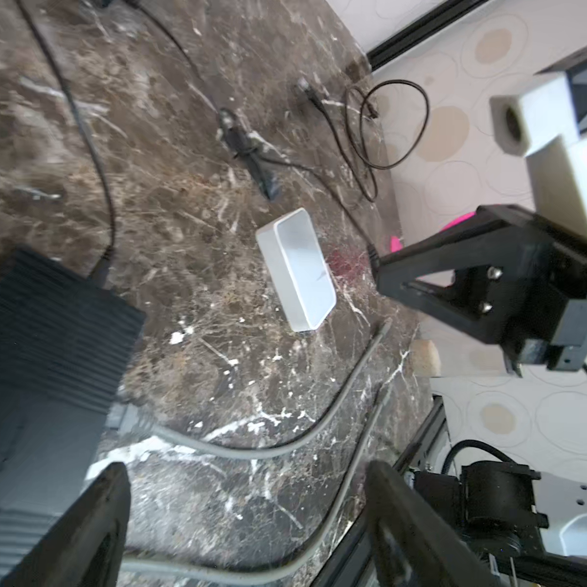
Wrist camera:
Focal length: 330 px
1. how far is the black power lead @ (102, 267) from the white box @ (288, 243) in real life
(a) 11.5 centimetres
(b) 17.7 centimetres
(b)
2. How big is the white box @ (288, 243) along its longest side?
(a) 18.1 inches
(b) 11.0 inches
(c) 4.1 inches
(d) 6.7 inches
(c)
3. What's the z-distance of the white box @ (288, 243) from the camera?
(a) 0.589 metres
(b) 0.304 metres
(b)
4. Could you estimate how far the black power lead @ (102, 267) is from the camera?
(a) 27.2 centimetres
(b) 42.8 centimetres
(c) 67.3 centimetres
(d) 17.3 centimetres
(d)
